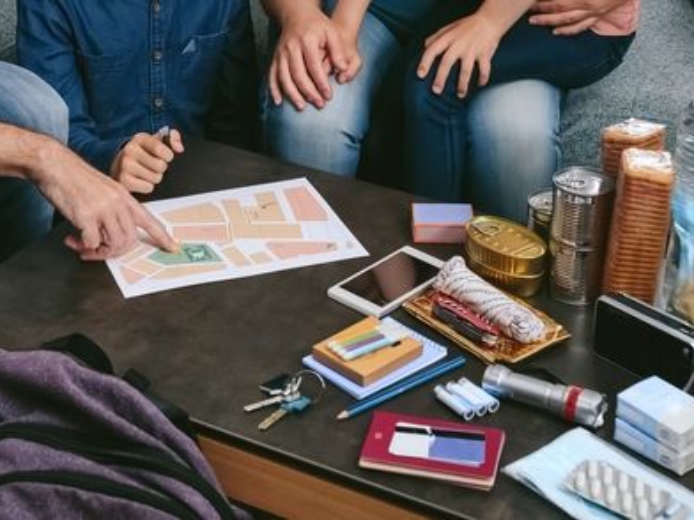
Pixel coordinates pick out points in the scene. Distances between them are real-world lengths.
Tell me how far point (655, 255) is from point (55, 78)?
0.90 meters

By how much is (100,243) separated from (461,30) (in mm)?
676

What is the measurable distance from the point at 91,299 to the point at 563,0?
0.86 meters

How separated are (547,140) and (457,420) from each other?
777mm

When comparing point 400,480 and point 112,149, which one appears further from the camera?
point 112,149

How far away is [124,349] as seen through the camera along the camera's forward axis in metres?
1.42

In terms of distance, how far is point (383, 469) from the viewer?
4.13ft

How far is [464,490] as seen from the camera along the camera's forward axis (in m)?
1.24

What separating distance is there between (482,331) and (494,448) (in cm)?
19

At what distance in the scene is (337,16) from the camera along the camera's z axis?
2105 millimetres

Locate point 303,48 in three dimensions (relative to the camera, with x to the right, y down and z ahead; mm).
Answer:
(-59, -285, 2043)

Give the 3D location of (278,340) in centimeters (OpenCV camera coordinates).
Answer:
(-7, 8, 145)

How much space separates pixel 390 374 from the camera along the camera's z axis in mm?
1385

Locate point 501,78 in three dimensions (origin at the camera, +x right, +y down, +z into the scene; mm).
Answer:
(207, -245, 2076)

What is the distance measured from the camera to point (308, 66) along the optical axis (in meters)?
2.05

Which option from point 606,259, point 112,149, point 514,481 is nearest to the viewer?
point 514,481

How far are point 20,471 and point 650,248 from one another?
637 millimetres

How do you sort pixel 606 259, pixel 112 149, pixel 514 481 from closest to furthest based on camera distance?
1. pixel 514 481
2. pixel 606 259
3. pixel 112 149

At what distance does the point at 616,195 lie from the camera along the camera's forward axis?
58.5 inches

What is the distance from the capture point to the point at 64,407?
52.0 inches

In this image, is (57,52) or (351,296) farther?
(57,52)

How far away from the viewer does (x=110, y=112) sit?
82.5 inches
